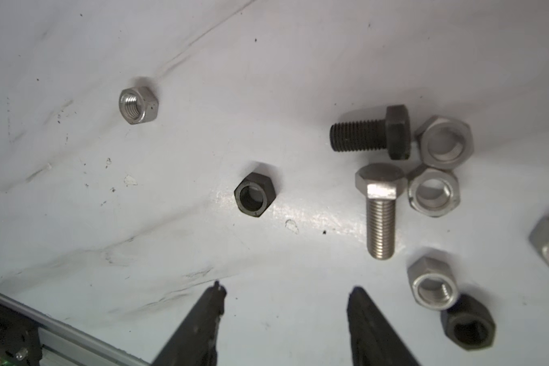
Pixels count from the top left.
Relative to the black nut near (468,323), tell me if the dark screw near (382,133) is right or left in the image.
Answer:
left
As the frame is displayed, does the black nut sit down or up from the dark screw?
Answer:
down
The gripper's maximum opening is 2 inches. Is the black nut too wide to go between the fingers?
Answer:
no
